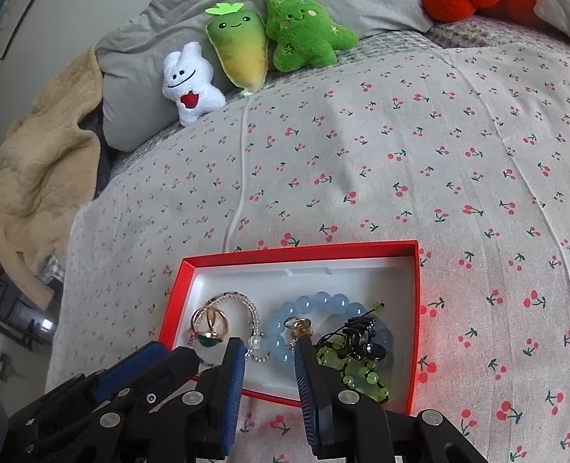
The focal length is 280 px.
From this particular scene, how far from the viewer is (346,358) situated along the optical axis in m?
0.130

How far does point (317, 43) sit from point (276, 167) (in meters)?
0.295

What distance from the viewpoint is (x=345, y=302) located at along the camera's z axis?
0.152 m

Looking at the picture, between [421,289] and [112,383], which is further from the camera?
[421,289]

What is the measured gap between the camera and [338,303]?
0.501 ft

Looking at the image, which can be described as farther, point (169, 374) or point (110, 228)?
point (110, 228)

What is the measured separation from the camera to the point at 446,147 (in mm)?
229

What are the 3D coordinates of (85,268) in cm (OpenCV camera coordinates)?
(-45.0, 6.6, 50.5)

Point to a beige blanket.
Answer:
(40,175)

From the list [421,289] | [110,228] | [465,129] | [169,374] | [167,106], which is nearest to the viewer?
[169,374]

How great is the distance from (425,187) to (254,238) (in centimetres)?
16.3

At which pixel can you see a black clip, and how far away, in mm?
[360, 341], 119 mm

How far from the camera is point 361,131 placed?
269mm

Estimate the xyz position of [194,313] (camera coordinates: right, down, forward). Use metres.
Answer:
(-0.066, 0.058, 0.187)

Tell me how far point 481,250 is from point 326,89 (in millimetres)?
254

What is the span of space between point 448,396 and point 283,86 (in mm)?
412

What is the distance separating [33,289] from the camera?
2.621 feet

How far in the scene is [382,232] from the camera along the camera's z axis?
0.203 meters

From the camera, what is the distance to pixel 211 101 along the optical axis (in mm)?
506
